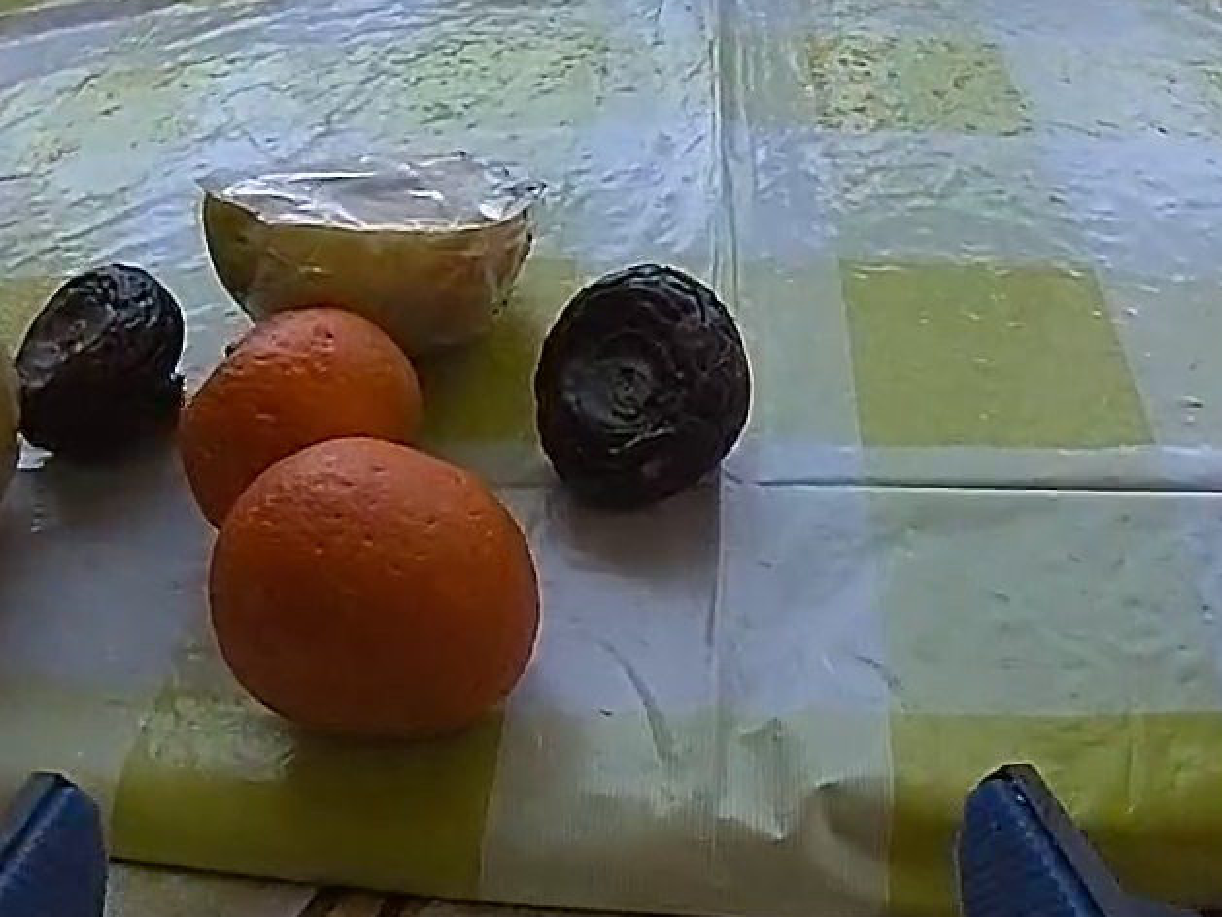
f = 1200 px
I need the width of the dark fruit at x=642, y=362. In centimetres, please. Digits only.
4
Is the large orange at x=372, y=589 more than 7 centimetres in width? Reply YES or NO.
NO
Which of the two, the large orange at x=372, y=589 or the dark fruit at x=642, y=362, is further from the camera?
dark fruit
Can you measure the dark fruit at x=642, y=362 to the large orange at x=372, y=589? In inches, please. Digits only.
3
